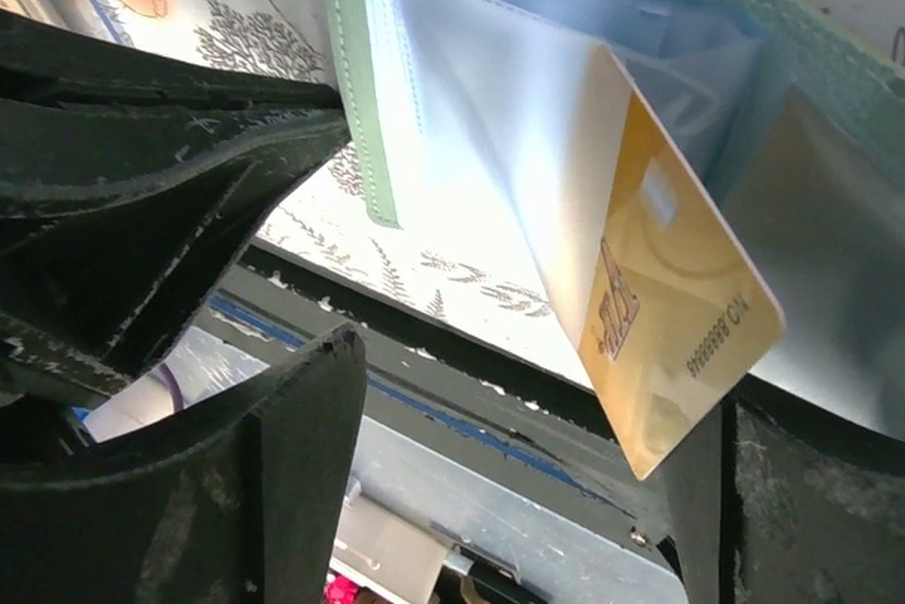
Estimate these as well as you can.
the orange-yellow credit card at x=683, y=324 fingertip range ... 2.1 inches
